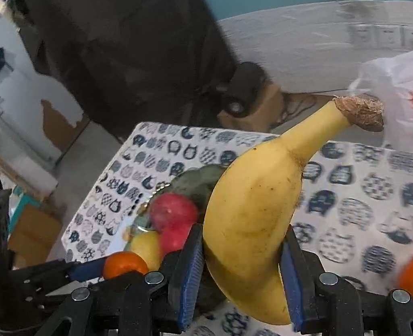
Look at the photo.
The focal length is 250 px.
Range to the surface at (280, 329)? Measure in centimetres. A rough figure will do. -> It's 21 centimetres away.
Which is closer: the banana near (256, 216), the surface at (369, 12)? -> The banana near (256, 216), it seems.
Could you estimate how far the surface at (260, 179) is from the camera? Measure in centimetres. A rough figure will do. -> The surface at (260, 179) sits about 10 centimetres away.
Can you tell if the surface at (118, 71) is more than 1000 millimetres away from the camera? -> No.
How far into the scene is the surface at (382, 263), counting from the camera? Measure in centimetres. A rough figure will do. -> Depth: 20 centimetres.
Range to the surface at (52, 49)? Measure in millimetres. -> Looks like 655 millimetres.
